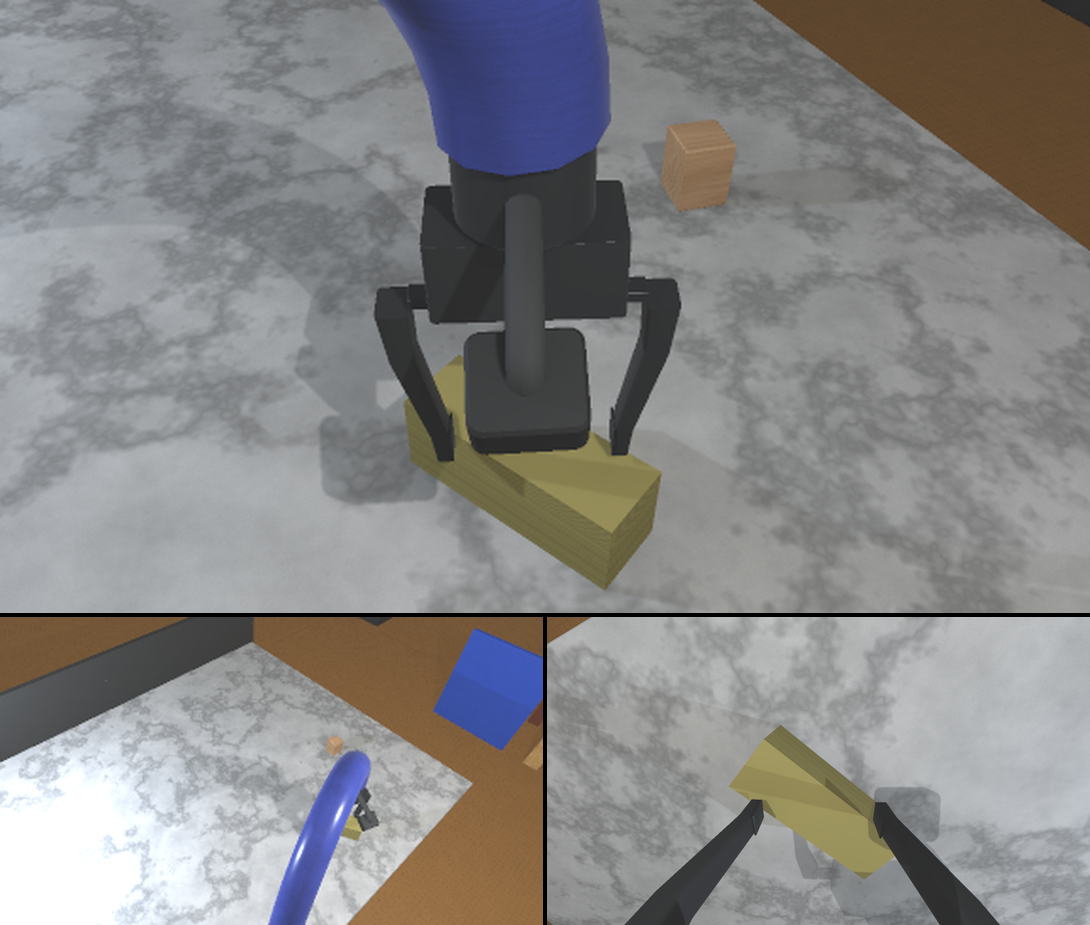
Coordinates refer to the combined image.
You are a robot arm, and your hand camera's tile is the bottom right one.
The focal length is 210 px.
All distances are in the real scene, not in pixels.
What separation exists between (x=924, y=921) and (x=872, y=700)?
0.29m

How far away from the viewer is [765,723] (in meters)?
0.19

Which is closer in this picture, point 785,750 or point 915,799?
point 785,750

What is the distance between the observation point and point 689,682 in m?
0.18

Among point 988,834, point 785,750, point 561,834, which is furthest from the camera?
point 561,834

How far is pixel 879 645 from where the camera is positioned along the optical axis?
0.16 meters

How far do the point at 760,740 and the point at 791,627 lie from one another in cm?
9.4

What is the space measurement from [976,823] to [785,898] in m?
0.24

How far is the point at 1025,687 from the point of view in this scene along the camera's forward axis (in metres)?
0.17

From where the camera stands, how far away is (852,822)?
15.9 cm

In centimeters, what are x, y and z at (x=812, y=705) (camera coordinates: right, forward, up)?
(-0.5, 17.9, 5.6)

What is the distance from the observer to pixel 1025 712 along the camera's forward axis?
173 mm

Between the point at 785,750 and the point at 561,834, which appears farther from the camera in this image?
the point at 561,834

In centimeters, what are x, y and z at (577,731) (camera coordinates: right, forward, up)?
(-23.0, 19.7, 3.9)

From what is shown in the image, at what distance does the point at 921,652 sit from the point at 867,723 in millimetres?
65

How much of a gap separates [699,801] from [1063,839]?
38.5 cm

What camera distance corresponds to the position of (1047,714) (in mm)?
173

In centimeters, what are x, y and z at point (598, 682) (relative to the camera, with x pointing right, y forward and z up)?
(-19.2, 17.9, 7.7)

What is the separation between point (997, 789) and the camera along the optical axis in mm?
201

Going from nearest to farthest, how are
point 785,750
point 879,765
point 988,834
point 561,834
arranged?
point 785,750 → point 879,765 → point 988,834 → point 561,834

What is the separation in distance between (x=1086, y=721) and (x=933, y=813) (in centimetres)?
14.1

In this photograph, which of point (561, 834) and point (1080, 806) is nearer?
point (1080, 806)

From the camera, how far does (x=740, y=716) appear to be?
7.27 inches
